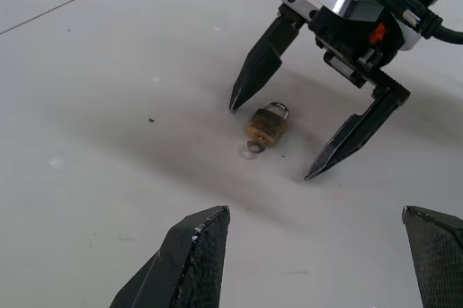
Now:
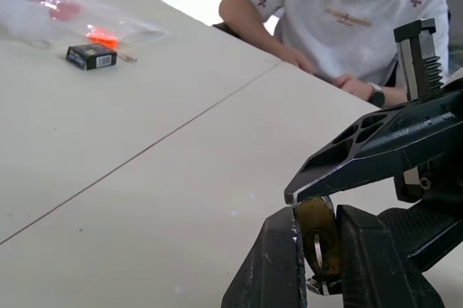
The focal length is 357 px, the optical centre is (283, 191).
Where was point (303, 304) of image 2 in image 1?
on the gripper
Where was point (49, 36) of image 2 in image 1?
out of view
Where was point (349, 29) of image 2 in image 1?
out of view
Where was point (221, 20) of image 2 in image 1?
out of view
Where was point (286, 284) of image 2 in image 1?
on the gripper
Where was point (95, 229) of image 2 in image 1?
[85, 37]
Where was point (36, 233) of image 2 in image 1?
[32, 37]
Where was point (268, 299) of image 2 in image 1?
on the gripper
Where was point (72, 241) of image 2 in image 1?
[64, 44]
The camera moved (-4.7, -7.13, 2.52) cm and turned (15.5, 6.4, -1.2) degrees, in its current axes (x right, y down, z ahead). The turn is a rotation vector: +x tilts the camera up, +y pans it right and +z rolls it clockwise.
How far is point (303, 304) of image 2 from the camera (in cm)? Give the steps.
Match in image 1: it moves with the camera, so can't triangulate
Depth ≈ 6.2 cm
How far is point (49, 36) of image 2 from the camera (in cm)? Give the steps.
Match in image 1: out of view, so can't triangulate
Depth ≈ 40.3 cm
